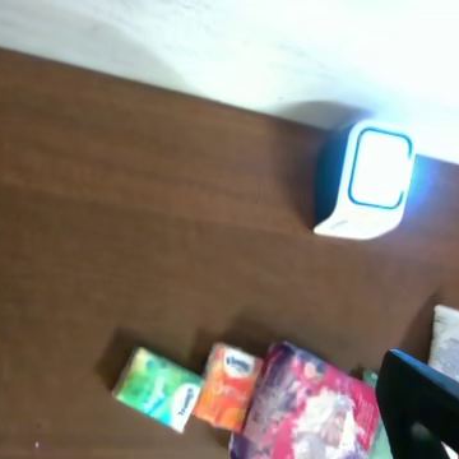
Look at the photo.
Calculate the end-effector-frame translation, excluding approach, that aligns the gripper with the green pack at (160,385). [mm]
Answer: Left: 15 millimetres, down: 233 millimetres.
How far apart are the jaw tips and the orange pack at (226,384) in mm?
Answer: Approximately 348 millimetres.
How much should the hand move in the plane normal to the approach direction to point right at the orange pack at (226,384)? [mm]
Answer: Right: 51 millimetres, down: 251 millimetres.
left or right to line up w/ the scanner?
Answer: Right.
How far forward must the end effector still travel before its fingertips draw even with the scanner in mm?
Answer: Approximately 363 millimetres.
